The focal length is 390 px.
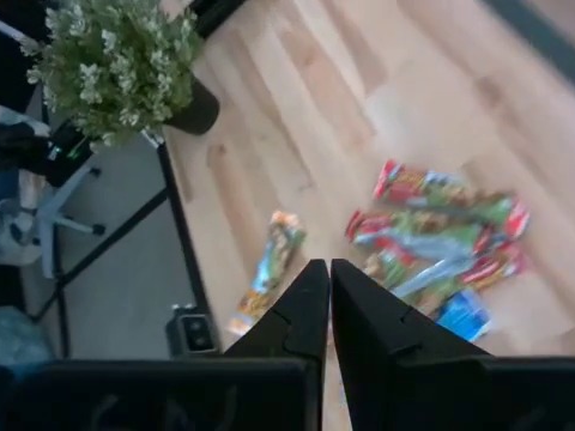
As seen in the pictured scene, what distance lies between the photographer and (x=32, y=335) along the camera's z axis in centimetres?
215.5

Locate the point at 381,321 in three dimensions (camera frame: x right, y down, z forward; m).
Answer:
(0.017, 0.019, 0.070)

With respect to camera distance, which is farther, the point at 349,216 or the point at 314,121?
the point at 314,121

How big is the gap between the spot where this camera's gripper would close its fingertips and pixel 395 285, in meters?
0.255

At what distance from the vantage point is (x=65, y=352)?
2.063 metres

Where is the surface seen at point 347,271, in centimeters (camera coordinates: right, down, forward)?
(1.5, 1.4, 9.6)

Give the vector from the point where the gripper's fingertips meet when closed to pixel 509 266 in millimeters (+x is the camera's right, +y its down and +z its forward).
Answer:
(157, 21, 184)

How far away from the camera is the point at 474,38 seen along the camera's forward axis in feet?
1.209

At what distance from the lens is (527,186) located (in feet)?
1.029

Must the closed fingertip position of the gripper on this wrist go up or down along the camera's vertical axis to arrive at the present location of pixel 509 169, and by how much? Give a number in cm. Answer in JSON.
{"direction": "up", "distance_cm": 5.7}

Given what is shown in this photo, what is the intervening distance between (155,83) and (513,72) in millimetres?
350

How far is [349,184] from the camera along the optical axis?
0.407 m

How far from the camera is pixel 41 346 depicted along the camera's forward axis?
2.142 m

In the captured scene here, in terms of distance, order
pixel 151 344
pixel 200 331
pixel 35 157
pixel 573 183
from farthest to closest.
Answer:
pixel 151 344 > pixel 35 157 > pixel 200 331 > pixel 573 183

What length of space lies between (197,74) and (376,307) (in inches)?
23.44

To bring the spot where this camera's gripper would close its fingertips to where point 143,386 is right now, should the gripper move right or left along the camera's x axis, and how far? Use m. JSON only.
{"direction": "left", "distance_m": 0.026}

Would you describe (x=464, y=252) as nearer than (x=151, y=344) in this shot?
Yes

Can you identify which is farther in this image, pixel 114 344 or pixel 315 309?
pixel 114 344

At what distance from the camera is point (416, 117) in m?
0.383

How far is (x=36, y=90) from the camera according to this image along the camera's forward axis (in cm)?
295.5

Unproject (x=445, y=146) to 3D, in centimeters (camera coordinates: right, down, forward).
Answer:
(14.8, -6.5, 36.0)

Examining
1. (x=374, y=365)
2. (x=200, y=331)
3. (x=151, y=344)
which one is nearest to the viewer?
(x=374, y=365)

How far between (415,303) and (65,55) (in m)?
0.413

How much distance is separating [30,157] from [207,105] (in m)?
0.379

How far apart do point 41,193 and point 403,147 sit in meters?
2.634

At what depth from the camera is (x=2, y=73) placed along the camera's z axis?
8.864 feet

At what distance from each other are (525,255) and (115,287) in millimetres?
1978
